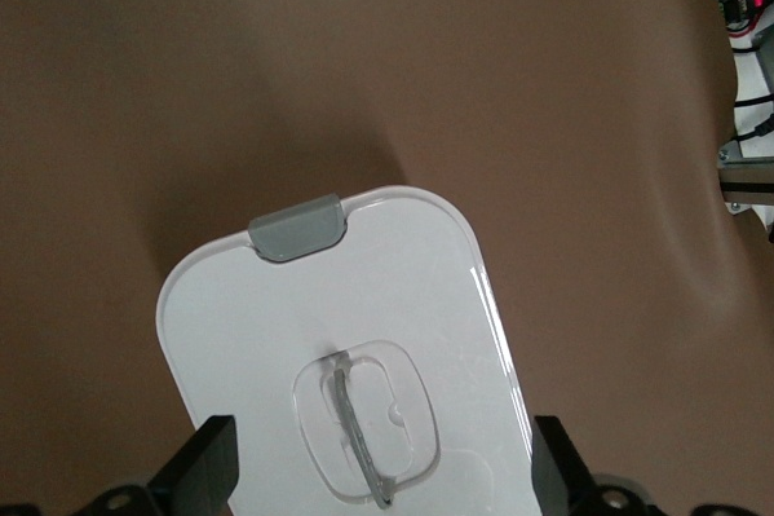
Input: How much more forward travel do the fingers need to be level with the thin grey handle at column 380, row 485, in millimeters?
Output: 239 mm.
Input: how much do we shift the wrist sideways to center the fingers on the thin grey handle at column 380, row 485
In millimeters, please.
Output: Left 21 mm.
